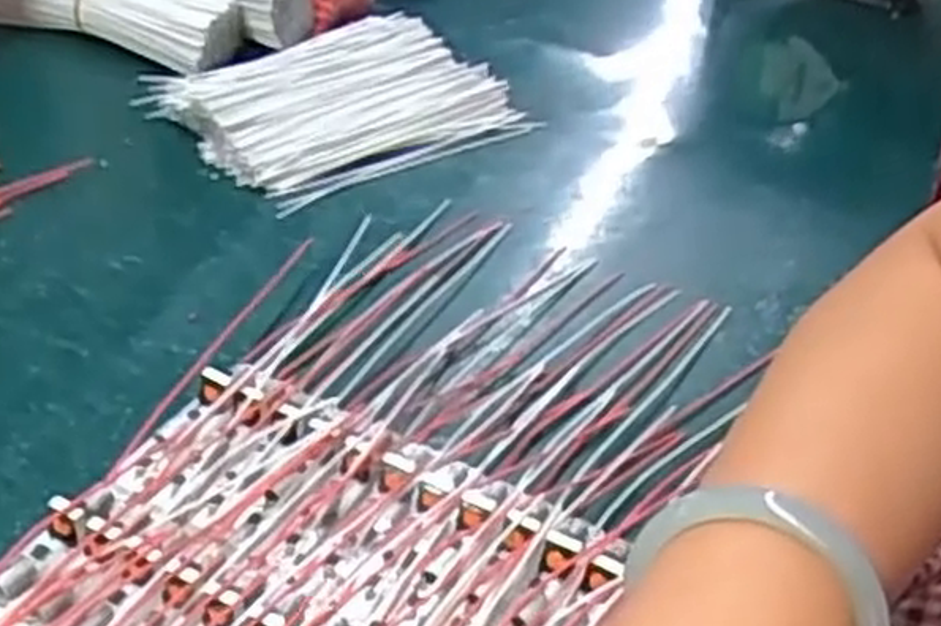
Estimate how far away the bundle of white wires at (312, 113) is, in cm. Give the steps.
Opposite edges: (137, 101), (536, 127)
True size ≈ 19.6 cm
Apparent size = sqrt((536 - 137)^2 + (127 - 101)^2) = 400 px
Focal length ≈ 1150 px
Depth = focal length * true size / apparent size = 1150 * 19.6 / 400 = 56.4 cm
